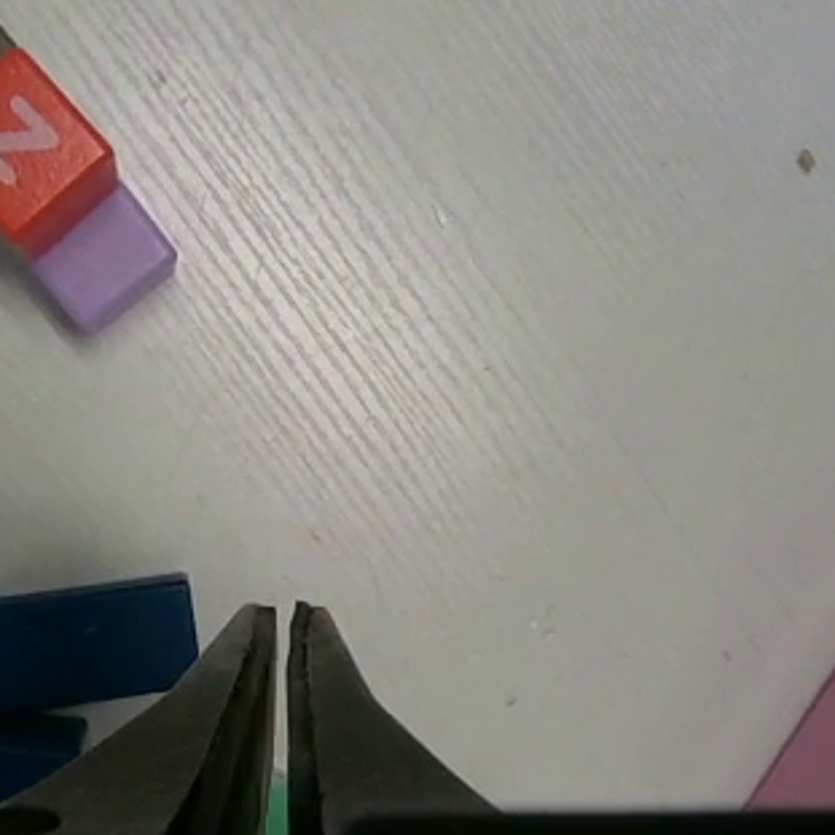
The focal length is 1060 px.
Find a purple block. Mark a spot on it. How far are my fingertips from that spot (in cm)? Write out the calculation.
Where the fingertips would meet: at (283, 632), depth ~ 14.9 cm
Purple block: at (116, 256), depth ~ 25.1 cm
Ahead = object depth - fingertip depth = 25.1 - 14.9 = 10.2 cm
Right of the fingertips ~ -4.4 cm
Down from the fingertips ~ -7.8 cm
Total distance = sqrt(ahead**2 + right**2 + down**2) = sqrt(10.2**2 + (-4.4)**2 + (-7.8)**2) = 13.6 cm
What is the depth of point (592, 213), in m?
0.298
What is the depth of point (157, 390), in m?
0.285
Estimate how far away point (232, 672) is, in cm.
11.6
